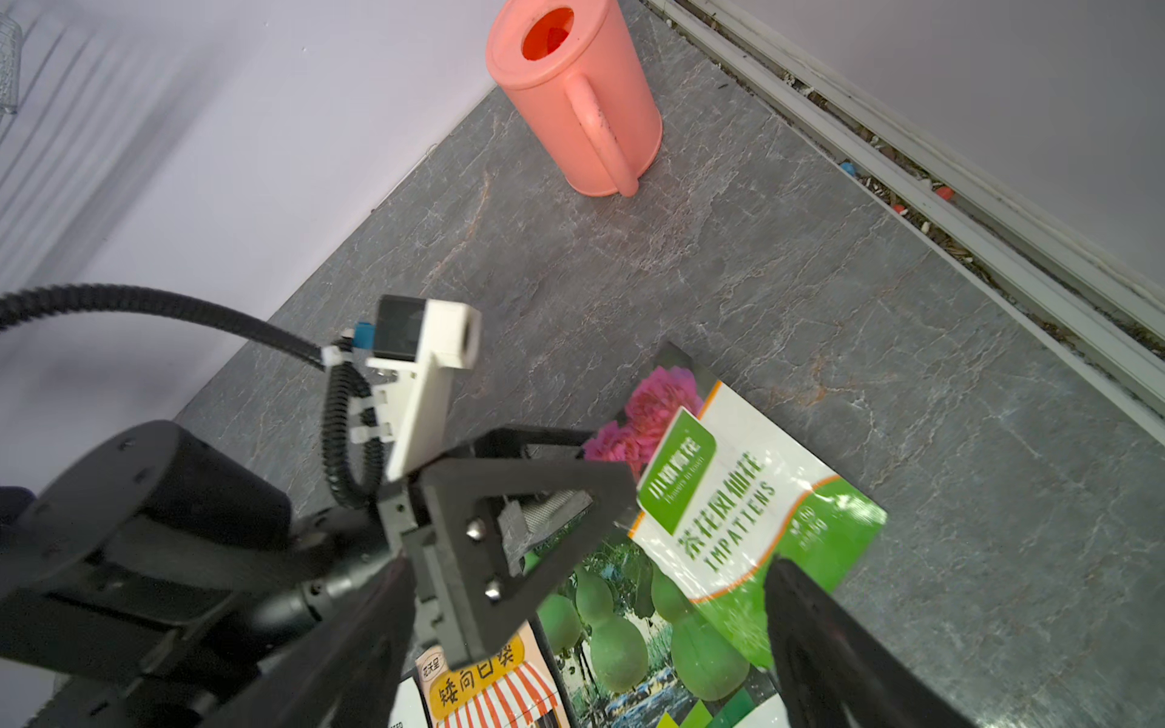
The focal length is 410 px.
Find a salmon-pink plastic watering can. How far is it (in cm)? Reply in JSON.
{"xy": [560, 51], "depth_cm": 24.7}
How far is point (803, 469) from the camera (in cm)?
22.3
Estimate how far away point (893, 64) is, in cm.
26.3
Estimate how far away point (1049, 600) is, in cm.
18.1
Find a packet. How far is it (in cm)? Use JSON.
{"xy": [742, 502], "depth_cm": 22.6}
